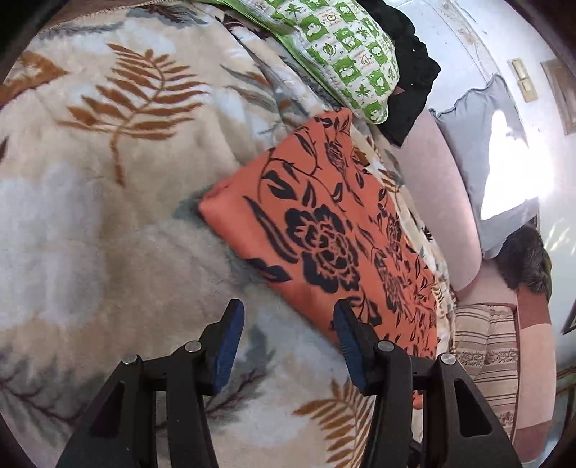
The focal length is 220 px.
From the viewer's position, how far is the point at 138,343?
85 millimetres

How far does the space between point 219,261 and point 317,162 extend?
124 millimetres

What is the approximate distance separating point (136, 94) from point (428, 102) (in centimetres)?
80.7

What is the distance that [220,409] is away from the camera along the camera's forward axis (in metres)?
0.104

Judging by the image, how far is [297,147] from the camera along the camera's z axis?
0.178 meters

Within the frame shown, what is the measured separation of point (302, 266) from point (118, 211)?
0.118 metres

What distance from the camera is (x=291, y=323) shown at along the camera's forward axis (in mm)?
162

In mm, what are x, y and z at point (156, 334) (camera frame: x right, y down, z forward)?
(-69, 46, 94)

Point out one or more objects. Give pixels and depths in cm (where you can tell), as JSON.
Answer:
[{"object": "grey-blue cloth", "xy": [478, 126]}, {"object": "black garment", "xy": [410, 90], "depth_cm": 38.5}, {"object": "green-and-white patterned pillow", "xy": [345, 61]}, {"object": "striped cushion", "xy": [482, 352]}]

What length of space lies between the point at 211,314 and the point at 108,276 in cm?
6.4

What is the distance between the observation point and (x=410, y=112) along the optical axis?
39.4 cm

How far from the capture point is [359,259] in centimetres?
19.2

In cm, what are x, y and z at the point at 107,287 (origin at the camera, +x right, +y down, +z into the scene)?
(-8.7, 2.0, 8.0)

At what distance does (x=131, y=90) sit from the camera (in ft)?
0.362

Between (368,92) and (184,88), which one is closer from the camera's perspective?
(184,88)

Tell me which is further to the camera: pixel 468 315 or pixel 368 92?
pixel 468 315

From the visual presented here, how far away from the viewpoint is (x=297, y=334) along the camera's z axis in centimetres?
16.3

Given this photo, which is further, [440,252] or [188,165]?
[440,252]
